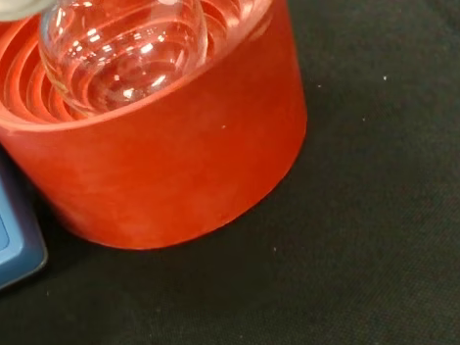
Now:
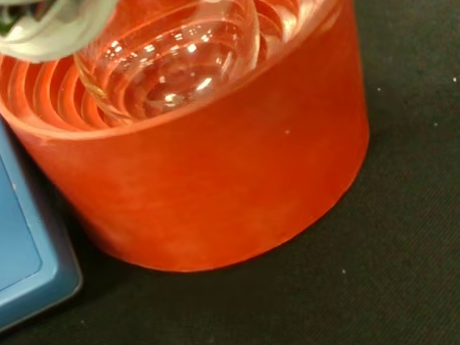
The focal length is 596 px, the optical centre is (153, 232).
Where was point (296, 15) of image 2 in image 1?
[238, 17]
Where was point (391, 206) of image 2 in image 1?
[319, 192]
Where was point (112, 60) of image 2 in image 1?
[74, 58]
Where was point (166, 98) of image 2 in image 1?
[125, 93]
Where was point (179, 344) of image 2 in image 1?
[131, 313]
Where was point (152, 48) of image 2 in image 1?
[109, 48]
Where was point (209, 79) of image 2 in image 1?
[164, 76]
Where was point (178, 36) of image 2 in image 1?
[137, 36]
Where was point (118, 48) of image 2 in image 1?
[79, 48]
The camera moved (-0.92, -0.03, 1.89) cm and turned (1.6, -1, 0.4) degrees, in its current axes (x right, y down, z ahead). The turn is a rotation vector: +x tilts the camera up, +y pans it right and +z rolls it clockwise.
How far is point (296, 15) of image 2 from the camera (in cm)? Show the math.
In image 1: (238, 17)
Lens distortion: small
With the camera's turn undone = (238, 17) rotated by (-1.6, 1, -0.4) degrees = (246, 34)
Disparity in x = 246 - 296 = -50 px
Pixels from centre = 246 - 153 = 93 px
Depth = (focal length * move right - pixels from centre * move ahead) / disparity = (596 * (-0.92) - 93 * 1.89) / (-50) = (-548.32 - 175.77) / (-50) = -724.09 / (-50) = 14.5 cm
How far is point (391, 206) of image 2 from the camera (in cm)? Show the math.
In image 1: (319, 192)
Lens distortion: small
With the camera's turn undone = (319, 192) rotated by (-1.6, 1, -0.4) degrees = (330, 207)
Disparity in x = 330 - 391 = -61 px
Pixels from centre = 330 - 153 = 177 px
Depth = (focal length * move right - pixels from centre * move ahead) / disparity = (596 * (-0.92) - 177 * 1.89) / (-61) = (-548.32 - 334.53) / (-61) = -882.85 / (-61) = 14.5 cm
